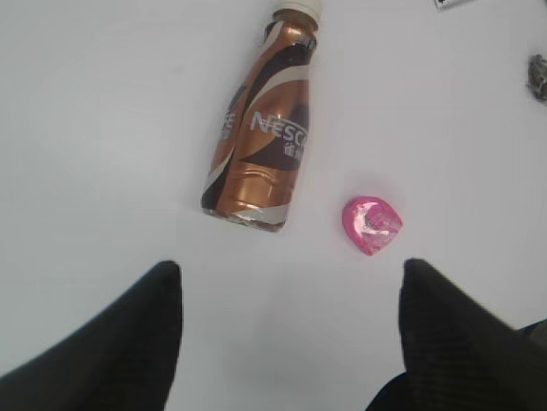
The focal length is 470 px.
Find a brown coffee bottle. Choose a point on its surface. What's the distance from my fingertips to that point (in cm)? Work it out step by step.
Where the fingertips would meet: pixel (292, 293), depth ≈ 12.0 cm
Brown coffee bottle: pixel (262, 139), depth ≈ 28.8 cm
Ahead = object depth - fingertip depth = 28.8 - 12.0 = 16.8 cm
Right of the fingertips ≈ -1.5 cm
Down from the fingertips ≈ -5.0 cm
Total distance = √(ahead² + right² + down²) = √(16.8² + (-1.5)² + (-5.0)²) = 17.6 cm
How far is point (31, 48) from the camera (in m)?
0.326
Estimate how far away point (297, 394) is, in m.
0.339
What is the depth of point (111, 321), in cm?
8.8
